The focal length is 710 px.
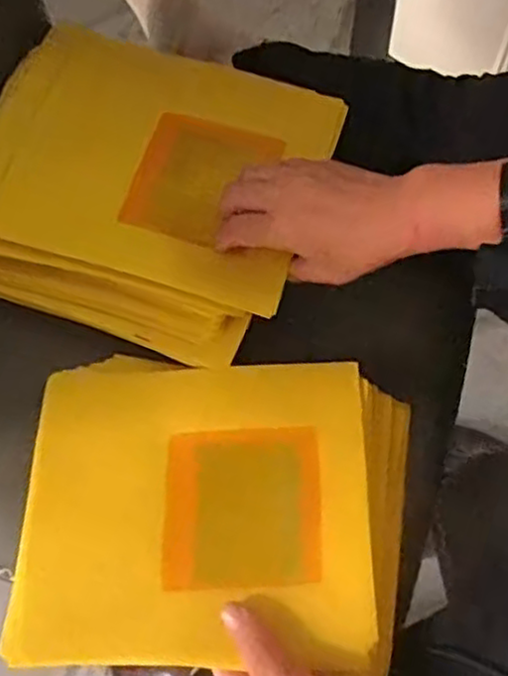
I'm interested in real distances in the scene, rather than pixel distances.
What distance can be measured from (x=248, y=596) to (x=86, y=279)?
0.808ft

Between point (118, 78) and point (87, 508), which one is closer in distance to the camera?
point (87, 508)

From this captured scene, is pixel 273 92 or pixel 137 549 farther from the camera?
pixel 273 92

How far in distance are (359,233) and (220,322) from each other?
13.4cm

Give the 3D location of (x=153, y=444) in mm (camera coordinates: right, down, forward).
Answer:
(-69, 73, 505)

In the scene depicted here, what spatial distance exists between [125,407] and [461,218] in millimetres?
266

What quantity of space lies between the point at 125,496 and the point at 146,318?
0.127 meters

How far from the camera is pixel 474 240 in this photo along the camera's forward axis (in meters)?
0.408

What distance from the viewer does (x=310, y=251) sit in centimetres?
44.9

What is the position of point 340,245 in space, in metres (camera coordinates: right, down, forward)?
(0.054, -0.058, 0.439)

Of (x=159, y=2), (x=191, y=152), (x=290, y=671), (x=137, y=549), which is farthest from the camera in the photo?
(x=159, y=2)

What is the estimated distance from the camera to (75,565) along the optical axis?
460mm

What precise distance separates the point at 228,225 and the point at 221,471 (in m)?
0.169

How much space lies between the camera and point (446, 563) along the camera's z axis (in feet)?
1.628

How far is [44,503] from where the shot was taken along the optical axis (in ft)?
1.566

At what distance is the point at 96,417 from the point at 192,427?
67mm

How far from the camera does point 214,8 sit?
55.80 inches

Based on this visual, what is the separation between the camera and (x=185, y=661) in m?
0.444

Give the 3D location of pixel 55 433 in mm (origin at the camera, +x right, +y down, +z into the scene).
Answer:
(-134, 64, 500)

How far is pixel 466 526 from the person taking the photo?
0.506m

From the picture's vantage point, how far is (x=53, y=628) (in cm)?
44.2

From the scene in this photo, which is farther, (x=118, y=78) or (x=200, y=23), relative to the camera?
(x=200, y=23)

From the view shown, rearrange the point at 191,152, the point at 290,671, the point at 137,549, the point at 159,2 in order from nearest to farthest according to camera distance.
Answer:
the point at 290,671 → the point at 137,549 → the point at 191,152 → the point at 159,2
